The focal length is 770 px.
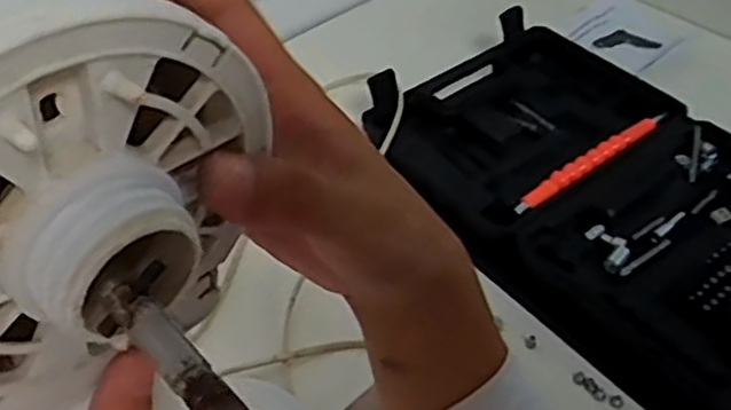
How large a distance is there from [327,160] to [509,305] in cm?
32.1

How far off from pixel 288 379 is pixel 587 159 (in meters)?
0.28

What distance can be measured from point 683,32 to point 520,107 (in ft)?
0.81

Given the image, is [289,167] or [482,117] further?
[482,117]

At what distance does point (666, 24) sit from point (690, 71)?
54mm

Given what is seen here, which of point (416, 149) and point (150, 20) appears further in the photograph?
point (416, 149)

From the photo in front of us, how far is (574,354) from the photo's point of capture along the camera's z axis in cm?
49.7

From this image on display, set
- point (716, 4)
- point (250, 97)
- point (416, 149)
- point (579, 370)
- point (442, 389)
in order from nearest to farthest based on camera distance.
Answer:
point (250, 97)
point (442, 389)
point (579, 370)
point (416, 149)
point (716, 4)

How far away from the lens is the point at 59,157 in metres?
0.16

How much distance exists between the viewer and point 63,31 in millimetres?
138

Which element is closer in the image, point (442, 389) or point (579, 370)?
point (442, 389)

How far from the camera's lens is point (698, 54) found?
76.6 cm

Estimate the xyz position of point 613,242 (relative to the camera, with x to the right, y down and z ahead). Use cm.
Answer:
(17.3, 2.6, 53.6)

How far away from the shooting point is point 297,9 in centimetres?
75.1

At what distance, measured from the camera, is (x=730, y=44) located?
741 millimetres

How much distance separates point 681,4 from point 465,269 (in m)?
0.59

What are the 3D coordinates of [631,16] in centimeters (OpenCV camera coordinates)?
(26.8, -19.0, 77.3)

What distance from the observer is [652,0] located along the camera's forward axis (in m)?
0.78

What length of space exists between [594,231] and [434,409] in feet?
0.94

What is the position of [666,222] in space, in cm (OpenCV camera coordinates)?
(21.6, 1.3, 55.1)

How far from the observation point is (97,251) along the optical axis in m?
0.15

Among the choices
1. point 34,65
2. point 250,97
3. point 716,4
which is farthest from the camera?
point 716,4

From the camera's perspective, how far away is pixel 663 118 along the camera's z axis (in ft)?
1.99
